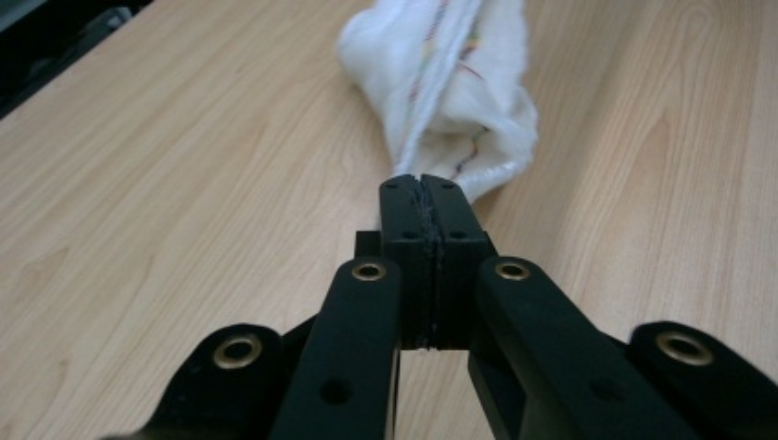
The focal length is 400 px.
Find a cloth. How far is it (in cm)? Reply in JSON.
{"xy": [433, 52], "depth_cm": 19.5}
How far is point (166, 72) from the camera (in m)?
0.335
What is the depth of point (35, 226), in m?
0.259
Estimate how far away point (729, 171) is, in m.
0.198
